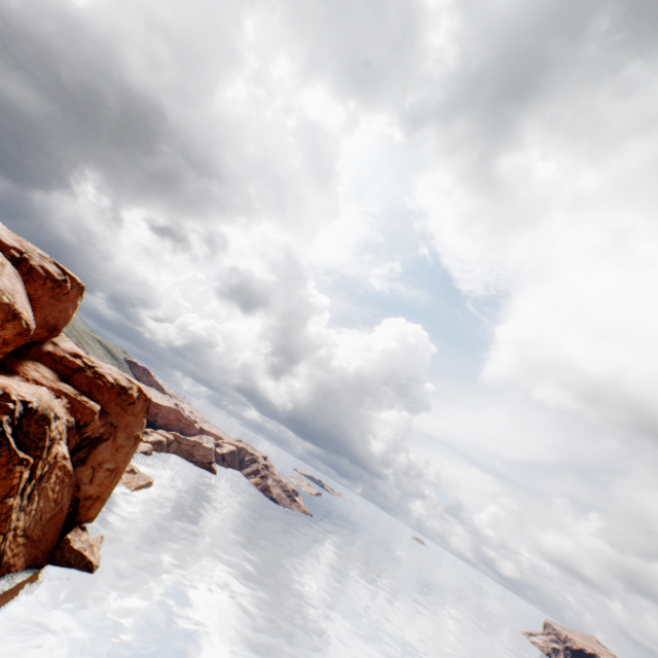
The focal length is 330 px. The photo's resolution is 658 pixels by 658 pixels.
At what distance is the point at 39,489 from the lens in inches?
1404

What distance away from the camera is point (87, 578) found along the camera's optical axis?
3812cm

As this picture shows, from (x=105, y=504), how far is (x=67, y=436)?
23.1 meters

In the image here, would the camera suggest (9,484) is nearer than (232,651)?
Yes

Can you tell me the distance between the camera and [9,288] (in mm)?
33156

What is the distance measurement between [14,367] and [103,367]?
11.9 m

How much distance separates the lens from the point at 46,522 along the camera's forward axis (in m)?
37.4

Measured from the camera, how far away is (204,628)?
40.9 metres

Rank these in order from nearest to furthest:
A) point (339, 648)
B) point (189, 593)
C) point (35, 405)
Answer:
point (35, 405) < point (189, 593) < point (339, 648)

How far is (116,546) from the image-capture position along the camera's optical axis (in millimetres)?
46844

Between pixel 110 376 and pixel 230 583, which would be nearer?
pixel 110 376

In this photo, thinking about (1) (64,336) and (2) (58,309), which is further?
(1) (64,336)

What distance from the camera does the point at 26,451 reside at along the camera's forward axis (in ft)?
102

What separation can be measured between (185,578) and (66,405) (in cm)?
3047

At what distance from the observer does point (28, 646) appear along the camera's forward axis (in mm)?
27406

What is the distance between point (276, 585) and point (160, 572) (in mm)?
25581

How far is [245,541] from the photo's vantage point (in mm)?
75125

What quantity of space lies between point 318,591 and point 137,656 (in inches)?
1940

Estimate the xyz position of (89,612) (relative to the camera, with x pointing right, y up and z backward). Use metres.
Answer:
(-24.61, -29.16, -33.88)

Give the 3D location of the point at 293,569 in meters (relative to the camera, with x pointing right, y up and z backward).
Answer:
(-8.15, -55.18, -75.62)

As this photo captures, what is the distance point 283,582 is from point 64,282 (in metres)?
66.3

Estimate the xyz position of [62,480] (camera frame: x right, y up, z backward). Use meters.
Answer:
(-31.63, -17.98, -39.00)

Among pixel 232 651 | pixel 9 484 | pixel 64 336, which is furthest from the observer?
pixel 64 336
